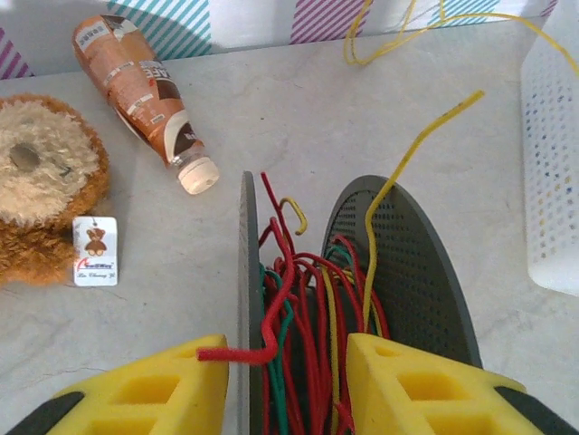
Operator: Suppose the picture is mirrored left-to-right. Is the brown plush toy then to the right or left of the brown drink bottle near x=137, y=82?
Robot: right
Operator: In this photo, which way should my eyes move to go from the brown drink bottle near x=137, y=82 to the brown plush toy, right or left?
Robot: left
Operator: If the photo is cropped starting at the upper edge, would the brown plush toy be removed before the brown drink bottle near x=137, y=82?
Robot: no
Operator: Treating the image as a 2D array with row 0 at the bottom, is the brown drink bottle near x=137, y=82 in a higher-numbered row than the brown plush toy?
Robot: yes
